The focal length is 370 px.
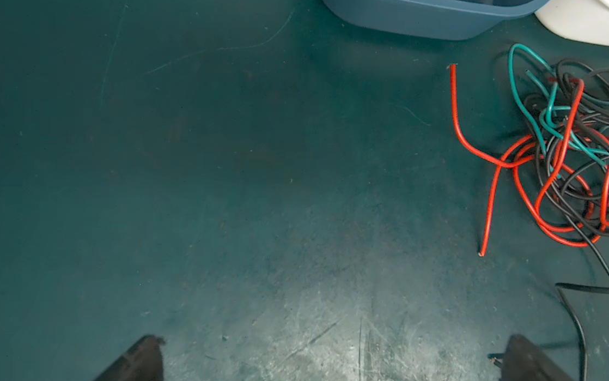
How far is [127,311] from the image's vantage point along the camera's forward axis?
0.24 m

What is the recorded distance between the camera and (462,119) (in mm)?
261

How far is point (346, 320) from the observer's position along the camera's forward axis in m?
0.25

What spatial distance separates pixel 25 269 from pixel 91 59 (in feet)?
0.41

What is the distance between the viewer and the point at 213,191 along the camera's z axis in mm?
243

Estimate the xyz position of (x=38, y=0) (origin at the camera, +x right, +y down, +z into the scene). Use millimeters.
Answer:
(-170, -115, 237)

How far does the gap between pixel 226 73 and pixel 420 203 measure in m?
0.16

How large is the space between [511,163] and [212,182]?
0.21 meters

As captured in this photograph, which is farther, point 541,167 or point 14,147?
point 541,167

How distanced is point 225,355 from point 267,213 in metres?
0.09

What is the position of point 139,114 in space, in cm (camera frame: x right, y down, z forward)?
(-10.5, -4.6, 24.1)

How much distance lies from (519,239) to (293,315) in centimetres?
16.9

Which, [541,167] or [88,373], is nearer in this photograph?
[88,373]

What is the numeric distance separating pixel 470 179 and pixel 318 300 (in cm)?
13.4

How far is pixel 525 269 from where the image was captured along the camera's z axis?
0.856ft

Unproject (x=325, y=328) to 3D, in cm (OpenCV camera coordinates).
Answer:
(1.5, 8.2, 24.7)

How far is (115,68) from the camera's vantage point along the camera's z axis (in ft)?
0.79

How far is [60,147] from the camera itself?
0.24 m

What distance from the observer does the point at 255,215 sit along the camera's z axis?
0.24 metres

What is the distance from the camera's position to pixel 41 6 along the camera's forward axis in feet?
0.78
